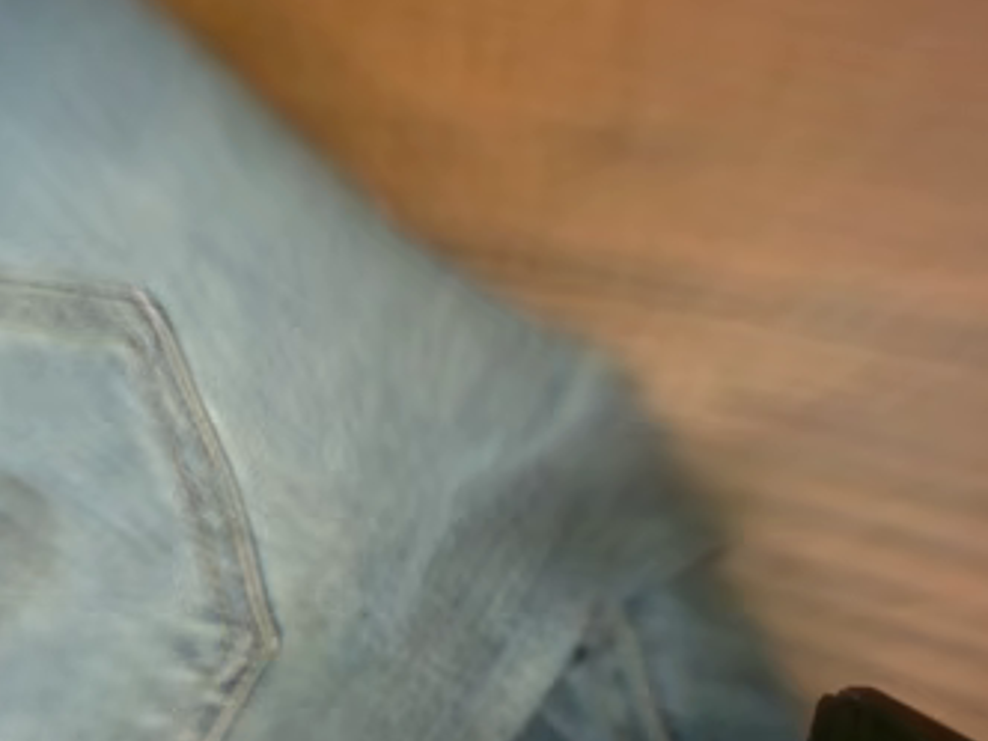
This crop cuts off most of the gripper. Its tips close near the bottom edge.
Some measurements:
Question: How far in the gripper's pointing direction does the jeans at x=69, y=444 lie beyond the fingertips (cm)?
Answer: 8.7 cm.

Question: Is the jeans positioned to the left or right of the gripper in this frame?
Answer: Left.

